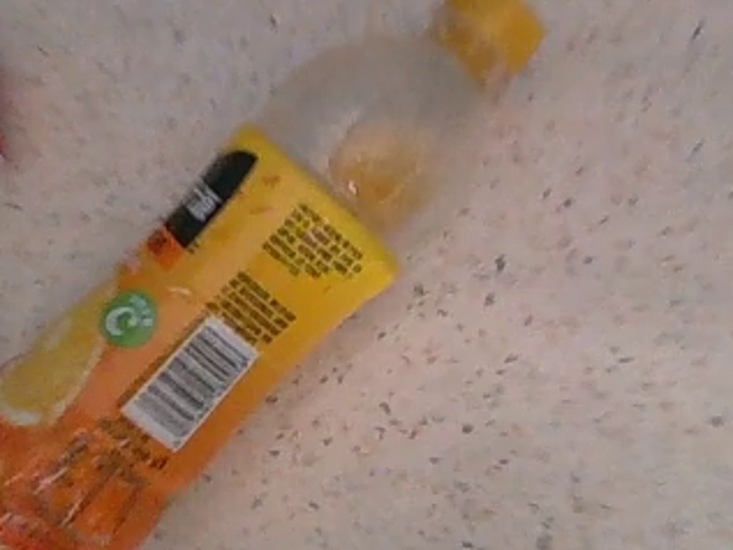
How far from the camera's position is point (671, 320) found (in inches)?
10.94

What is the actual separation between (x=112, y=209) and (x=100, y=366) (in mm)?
87

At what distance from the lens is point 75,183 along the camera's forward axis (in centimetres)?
31.0

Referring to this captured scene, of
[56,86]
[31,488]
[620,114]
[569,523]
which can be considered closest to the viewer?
[31,488]

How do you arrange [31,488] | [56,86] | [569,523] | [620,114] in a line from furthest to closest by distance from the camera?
[56,86] > [620,114] > [569,523] > [31,488]

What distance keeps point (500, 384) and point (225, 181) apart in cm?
10.6

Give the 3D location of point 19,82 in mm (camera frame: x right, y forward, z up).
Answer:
(-124, 320, 69)

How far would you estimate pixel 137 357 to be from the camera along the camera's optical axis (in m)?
0.234

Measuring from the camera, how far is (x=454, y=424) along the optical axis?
0.280 meters

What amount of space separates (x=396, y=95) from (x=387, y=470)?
0.113 metres

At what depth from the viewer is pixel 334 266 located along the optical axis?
24.0 centimetres

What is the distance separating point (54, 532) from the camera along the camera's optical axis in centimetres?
23.3

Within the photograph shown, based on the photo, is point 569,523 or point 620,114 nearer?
point 569,523

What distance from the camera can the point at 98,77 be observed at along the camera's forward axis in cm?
31.6

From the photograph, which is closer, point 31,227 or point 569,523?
point 569,523

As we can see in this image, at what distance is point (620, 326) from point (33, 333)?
189 millimetres

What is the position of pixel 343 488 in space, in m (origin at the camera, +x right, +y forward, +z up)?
(-0.007, 0.280, -0.064)

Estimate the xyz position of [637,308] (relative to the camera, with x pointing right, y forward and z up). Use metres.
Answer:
(0.084, 0.280, -0.010)

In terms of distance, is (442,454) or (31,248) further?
(31,248)

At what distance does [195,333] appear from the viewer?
0.236 meters

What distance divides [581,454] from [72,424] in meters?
0.145

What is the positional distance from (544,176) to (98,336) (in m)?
0.146

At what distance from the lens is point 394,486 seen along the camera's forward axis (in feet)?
0.913
